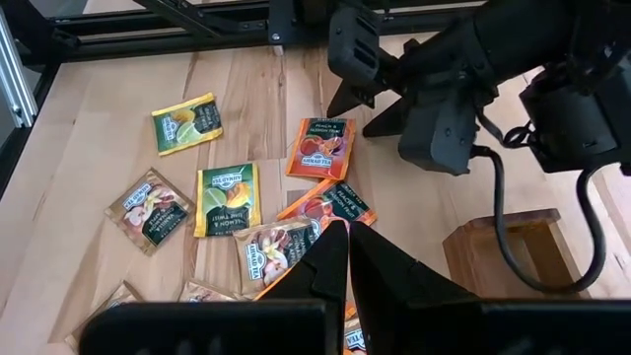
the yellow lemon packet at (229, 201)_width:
6.3 cm
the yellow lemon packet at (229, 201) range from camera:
32.6 cm
